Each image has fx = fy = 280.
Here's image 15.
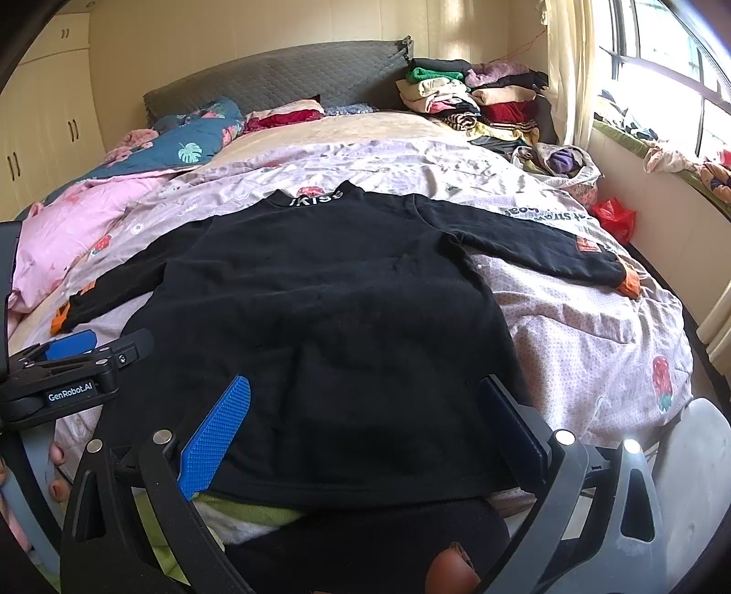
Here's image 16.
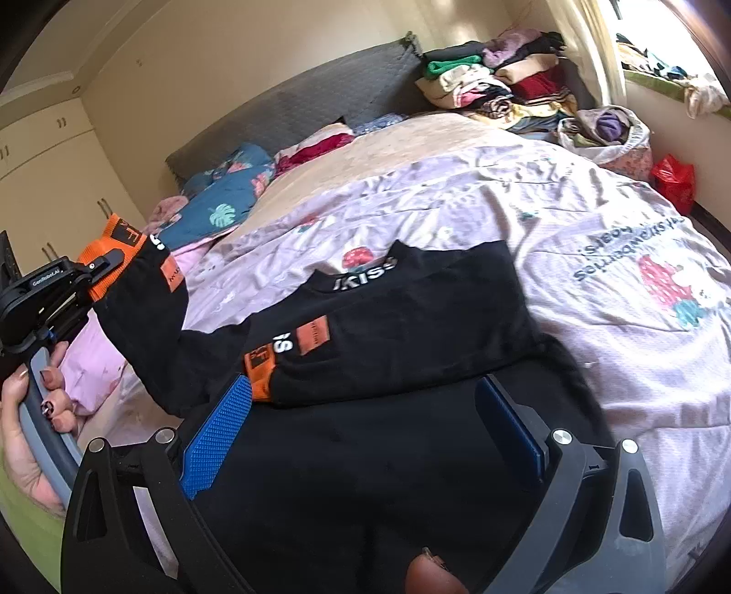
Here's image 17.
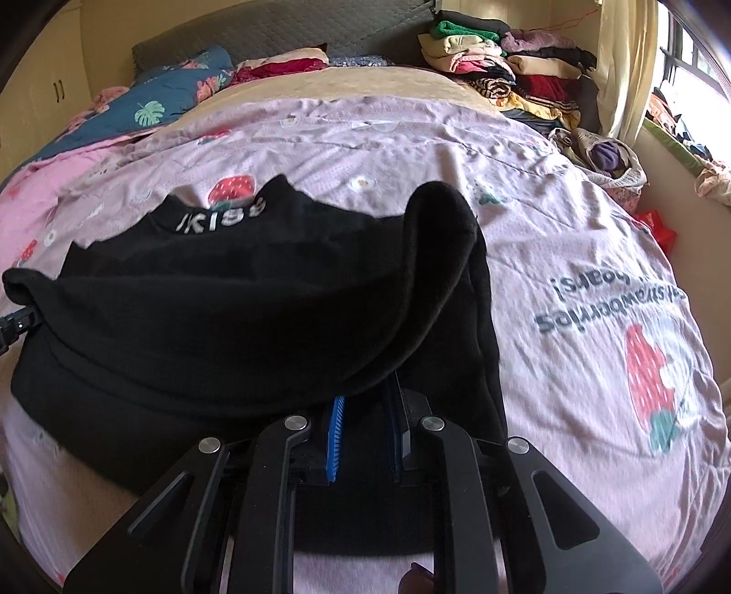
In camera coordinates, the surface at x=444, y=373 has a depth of 4.8 in.
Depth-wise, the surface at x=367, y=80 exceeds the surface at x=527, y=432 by 26.7 in.
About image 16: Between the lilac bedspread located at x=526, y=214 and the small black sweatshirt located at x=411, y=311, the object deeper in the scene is the lilac bedspread.
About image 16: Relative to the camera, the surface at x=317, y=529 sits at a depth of 6.8 in.
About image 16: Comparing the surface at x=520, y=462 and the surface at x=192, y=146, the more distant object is the surface at x=192, y=146.
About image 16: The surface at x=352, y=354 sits 11.6 in from the camera.
